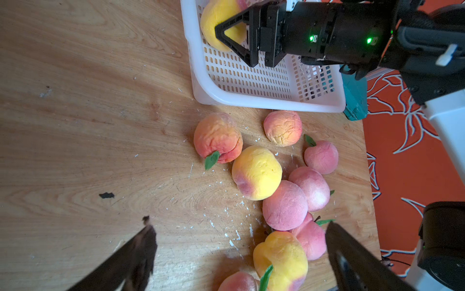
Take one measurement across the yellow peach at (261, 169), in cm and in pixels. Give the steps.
Actual size ≈ 7.0 cm
Edge pixels: (237, 185), (276, 160)
Size in pixels = √((276 − 237)² + (185 − 160)²) = 46 px
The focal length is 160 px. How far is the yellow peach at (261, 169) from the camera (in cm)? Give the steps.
Distance = focal length × actual size / size in pixels = 160 × 7.0 / 46 = 24.3 cm
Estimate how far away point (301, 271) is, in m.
0.229
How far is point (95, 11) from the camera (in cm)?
20.9
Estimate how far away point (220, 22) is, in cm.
22.6
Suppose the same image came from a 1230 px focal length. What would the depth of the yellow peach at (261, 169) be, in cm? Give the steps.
Distance = focal length × actual size / size in pixels = 1230 × 7.0 / 46 = 187.2 cm
